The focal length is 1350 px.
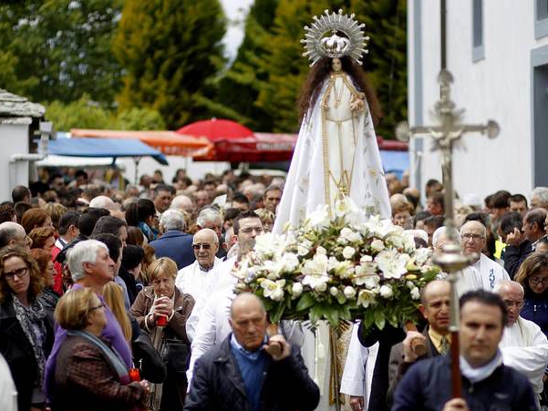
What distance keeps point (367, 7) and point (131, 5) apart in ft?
45.4

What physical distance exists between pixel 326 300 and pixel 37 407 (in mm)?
1978

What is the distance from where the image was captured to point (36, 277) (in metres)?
8.75

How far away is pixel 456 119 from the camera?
6.19 metres

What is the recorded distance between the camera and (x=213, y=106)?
5909 centimetres

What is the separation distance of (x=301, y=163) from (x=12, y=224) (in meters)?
2.53

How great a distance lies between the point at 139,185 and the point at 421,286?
22.2m

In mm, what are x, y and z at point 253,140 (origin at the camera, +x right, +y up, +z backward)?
(-474, 1528, -31889)

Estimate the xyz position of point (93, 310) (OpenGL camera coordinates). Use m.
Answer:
(-1.01, -0.59, -7.58)

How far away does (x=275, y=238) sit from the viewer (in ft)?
27.9

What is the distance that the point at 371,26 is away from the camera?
49324 millimetres

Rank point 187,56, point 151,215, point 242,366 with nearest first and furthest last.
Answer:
point 242,366 < point 151,215 < point 187,56

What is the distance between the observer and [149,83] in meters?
59.1

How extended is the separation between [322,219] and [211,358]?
1.46 meters

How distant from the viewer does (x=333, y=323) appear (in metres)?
8.02

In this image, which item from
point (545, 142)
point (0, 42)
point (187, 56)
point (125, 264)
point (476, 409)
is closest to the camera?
point (476, 409)

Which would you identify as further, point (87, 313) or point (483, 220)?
point (483, 220)

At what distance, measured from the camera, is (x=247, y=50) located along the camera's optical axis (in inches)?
2346

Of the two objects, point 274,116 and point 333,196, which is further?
point 274,116

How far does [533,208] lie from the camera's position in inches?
562

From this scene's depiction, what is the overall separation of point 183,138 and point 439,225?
17265 mm

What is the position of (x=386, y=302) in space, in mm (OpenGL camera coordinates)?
(682, -588, -8213)
